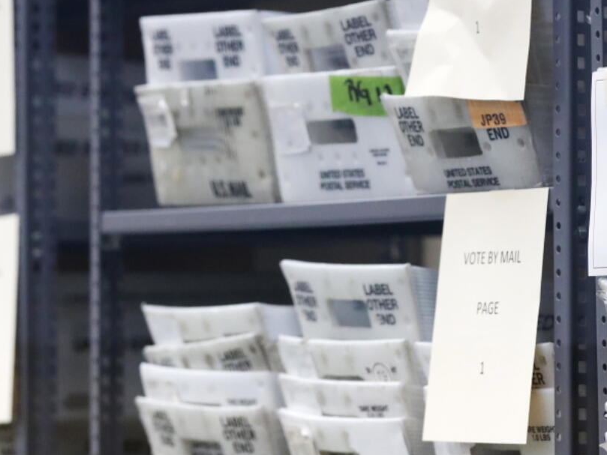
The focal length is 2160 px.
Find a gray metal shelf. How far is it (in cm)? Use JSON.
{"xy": [274, 216], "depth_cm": 319.6}
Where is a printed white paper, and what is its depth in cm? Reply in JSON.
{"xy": [487, 318], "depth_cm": 289.7}
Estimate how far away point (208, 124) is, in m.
3.33
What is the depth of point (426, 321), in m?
3.05
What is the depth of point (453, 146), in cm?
304.1
